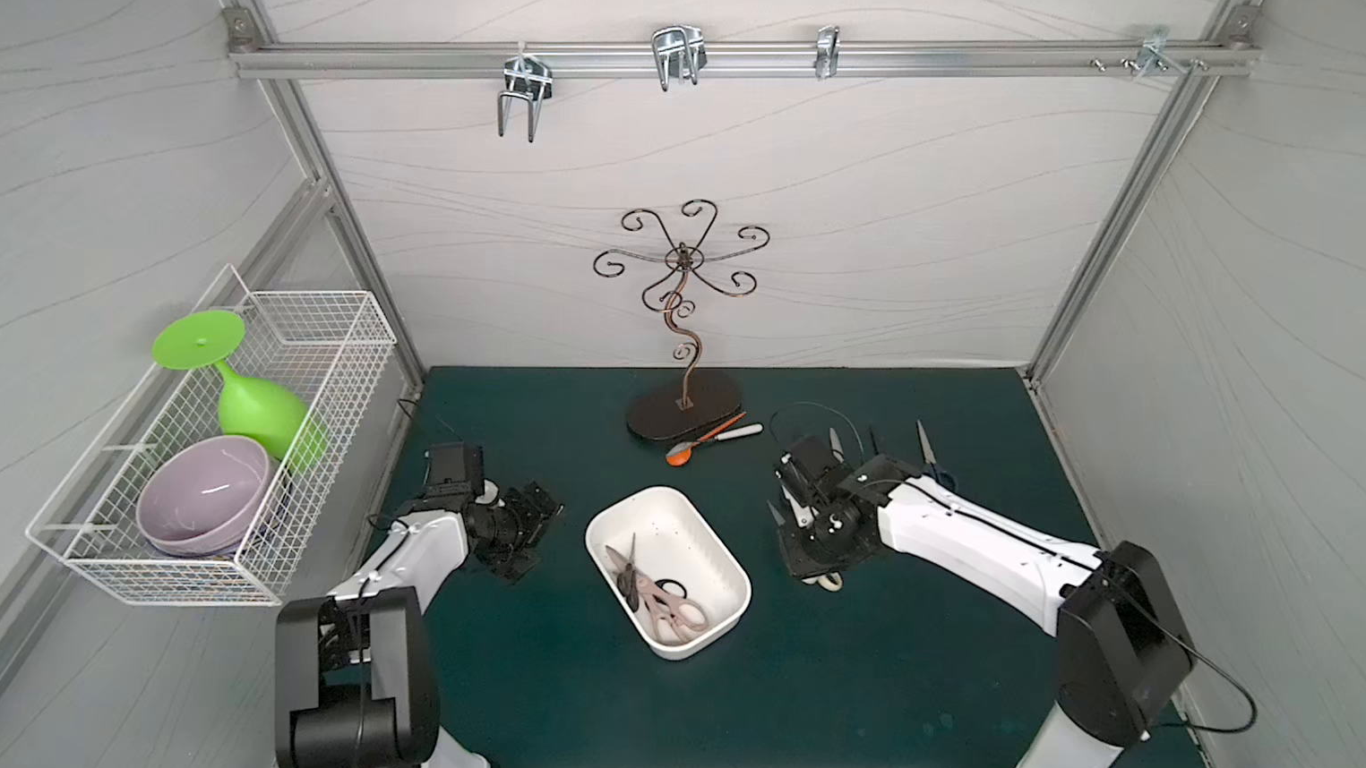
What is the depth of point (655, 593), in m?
0.939
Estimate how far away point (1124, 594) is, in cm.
51.1
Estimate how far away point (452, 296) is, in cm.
112.6
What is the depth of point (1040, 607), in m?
0.500
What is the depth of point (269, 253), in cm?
82.1
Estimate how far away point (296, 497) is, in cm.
62.8
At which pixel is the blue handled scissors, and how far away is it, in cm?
(929, 455), 111.5 cm
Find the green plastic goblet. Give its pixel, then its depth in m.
(273, 414), 0.642 m
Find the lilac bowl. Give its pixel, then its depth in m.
(202, 493), 0.628 m
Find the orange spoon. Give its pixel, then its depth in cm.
(678, 455), 110.8 cm
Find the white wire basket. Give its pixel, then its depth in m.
(212, 474), 0.624 m
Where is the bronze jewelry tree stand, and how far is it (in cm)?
(693, 406), 116.5 cm
